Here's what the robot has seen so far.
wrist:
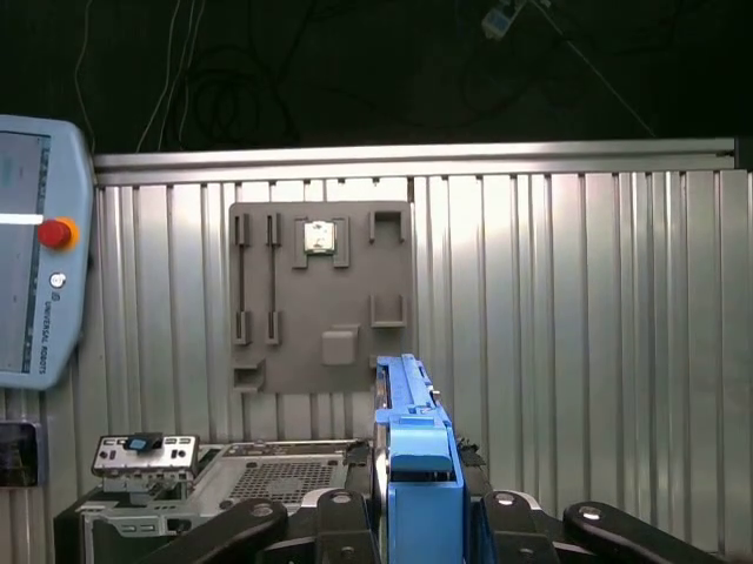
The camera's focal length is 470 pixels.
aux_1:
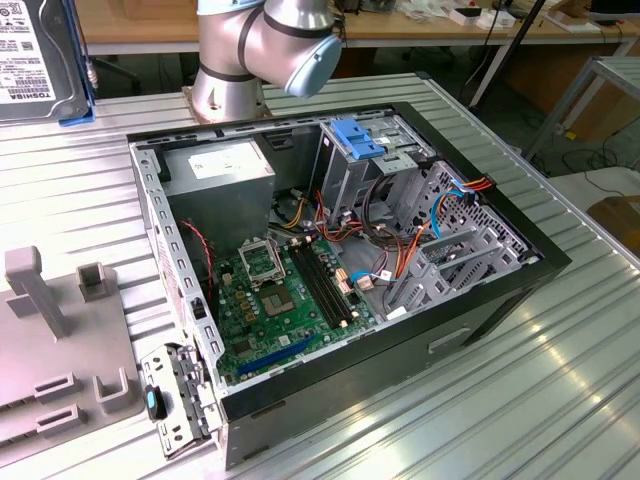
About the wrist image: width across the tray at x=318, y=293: 0.203 metres.
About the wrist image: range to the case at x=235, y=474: 0.444 metres.
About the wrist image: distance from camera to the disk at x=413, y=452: 0.132 metres.
